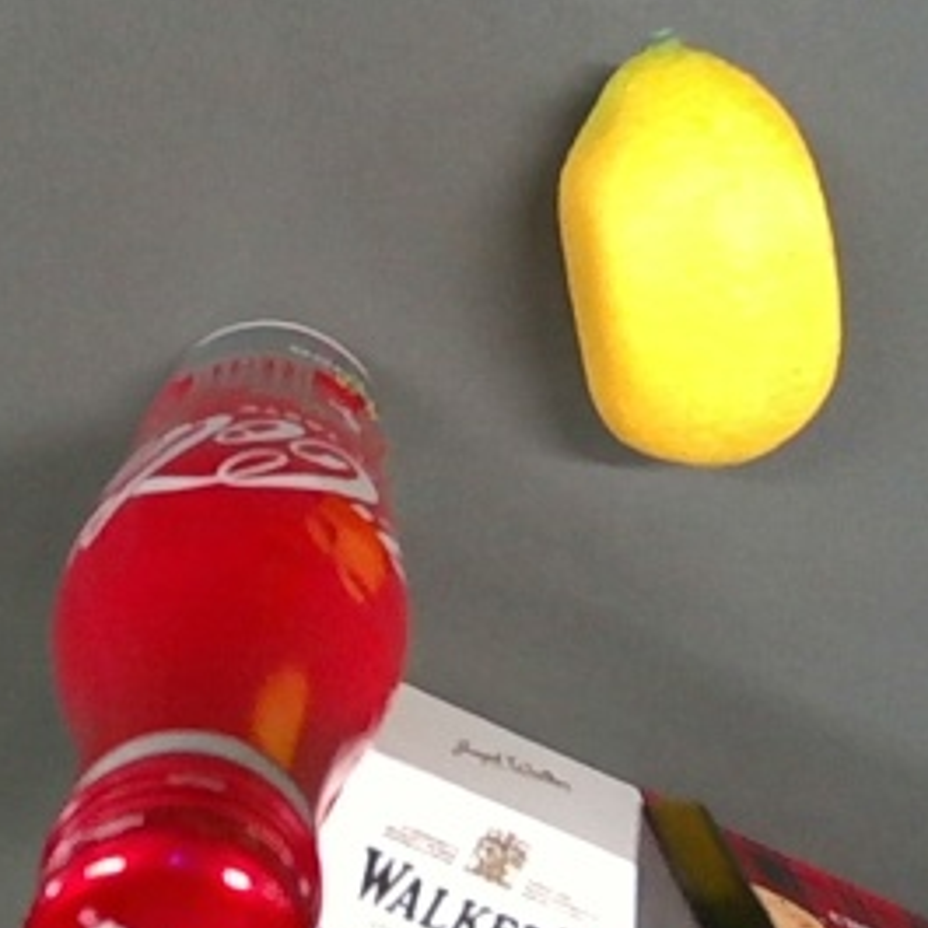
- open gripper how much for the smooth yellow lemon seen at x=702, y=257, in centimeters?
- Approximately 5.0 centimeters.
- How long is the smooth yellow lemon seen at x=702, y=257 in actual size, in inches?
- My estimate is 3.3 inches.
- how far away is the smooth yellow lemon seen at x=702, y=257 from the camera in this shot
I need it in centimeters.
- I'd estimate 24.7 centimeters.
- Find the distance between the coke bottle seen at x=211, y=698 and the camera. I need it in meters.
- Approximately 0.153 meters.
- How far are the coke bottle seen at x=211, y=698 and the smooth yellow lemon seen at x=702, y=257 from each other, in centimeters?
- approx 13.8 centimeters
